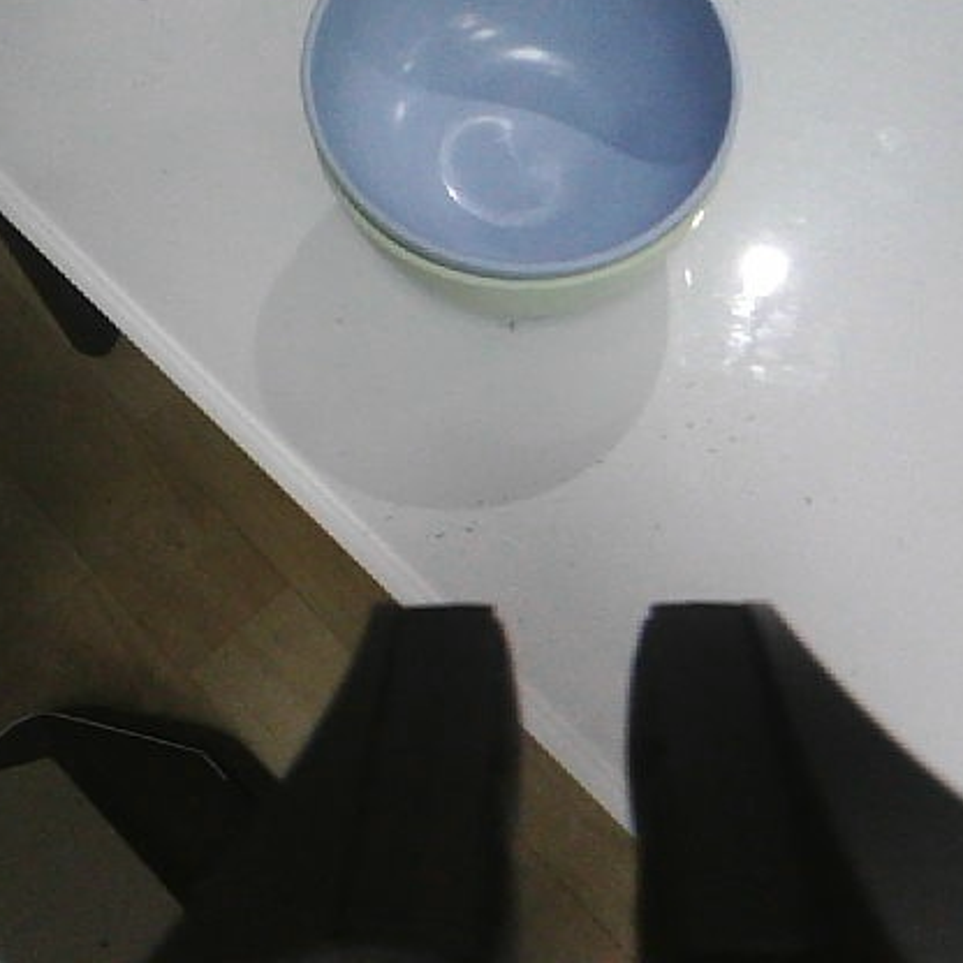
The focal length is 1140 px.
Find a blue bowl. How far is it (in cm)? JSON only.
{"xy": [522, 70], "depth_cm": 41.3}
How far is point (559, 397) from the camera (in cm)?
38.6
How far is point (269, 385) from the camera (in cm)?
38.6
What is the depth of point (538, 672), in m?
0.347
